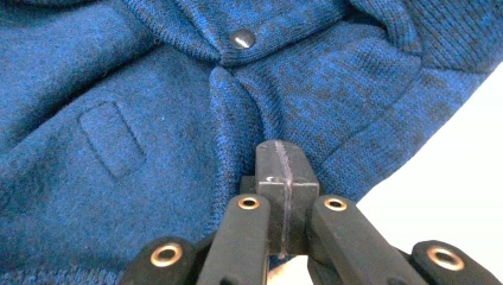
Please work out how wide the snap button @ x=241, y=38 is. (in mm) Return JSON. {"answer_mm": 12}
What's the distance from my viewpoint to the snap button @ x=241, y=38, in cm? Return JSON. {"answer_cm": 13}
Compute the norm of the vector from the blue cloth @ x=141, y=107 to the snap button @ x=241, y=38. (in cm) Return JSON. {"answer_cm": 6}
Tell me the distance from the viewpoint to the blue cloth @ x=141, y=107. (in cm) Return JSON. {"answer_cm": 13}
